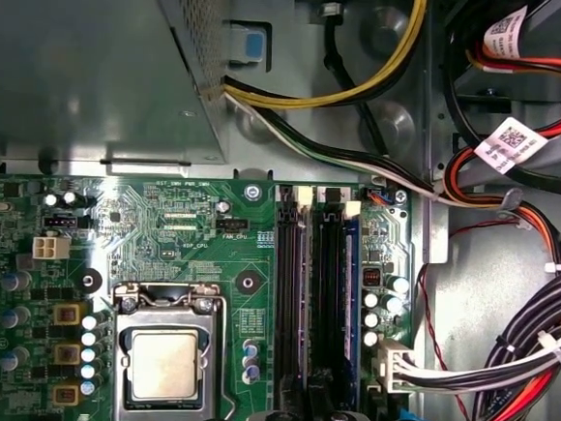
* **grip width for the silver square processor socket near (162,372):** 3.1 cm
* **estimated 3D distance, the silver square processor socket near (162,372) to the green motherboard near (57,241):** 7.6 cm
